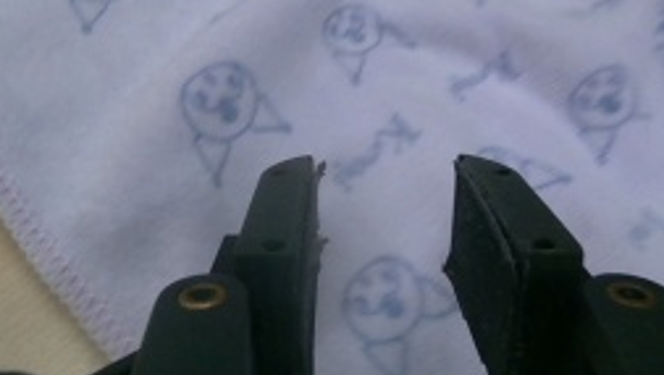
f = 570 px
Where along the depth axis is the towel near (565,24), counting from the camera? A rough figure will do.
roughly 7in
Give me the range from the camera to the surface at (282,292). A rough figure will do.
roughly 3in
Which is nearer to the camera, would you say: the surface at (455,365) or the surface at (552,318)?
the surface at (552,318)
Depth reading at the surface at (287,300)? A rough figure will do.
roughly 3in
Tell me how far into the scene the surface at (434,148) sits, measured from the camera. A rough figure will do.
roughly 6in
